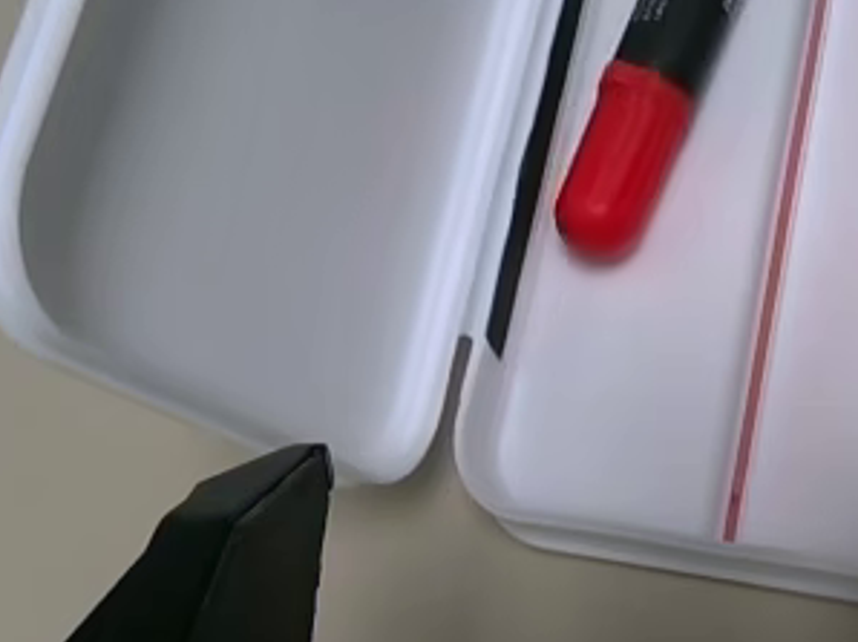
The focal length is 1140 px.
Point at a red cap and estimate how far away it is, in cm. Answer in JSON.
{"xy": [629, 148], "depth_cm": 19.9}
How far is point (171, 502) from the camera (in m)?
0.214
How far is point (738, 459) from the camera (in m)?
0.188
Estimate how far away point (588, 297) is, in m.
0.203
